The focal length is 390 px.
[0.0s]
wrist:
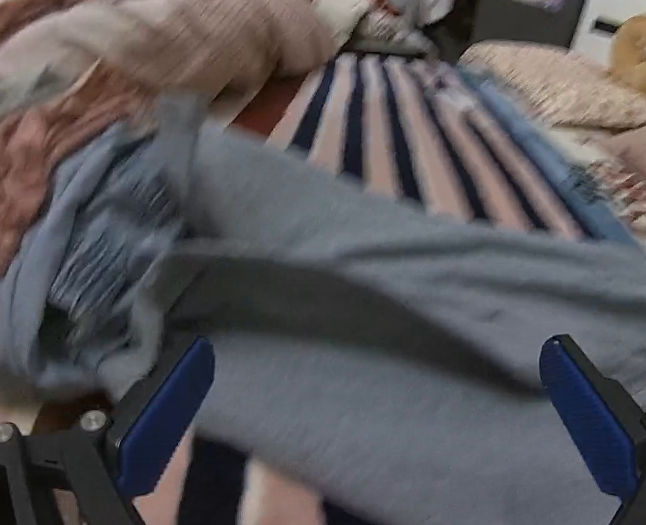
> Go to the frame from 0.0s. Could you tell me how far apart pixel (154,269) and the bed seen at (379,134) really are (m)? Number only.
0.431
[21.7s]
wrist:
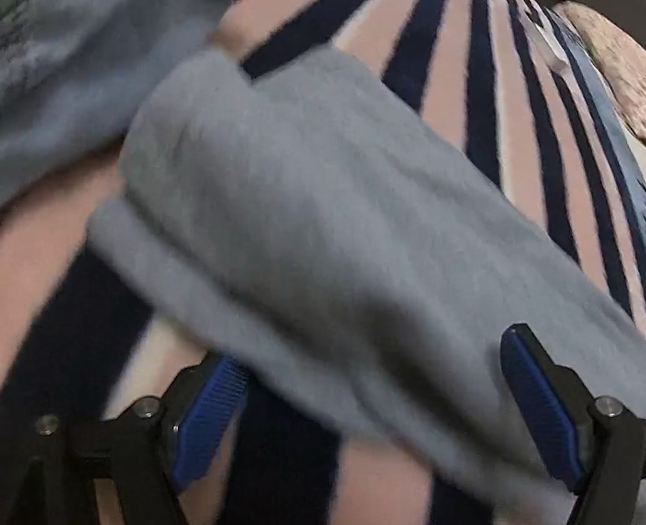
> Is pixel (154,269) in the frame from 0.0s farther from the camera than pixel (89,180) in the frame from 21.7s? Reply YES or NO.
YES
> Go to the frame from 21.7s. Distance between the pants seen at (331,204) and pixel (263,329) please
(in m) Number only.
0.043
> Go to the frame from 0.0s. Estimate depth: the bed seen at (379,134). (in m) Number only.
0.548
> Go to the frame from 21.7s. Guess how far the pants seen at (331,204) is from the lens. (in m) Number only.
0.105
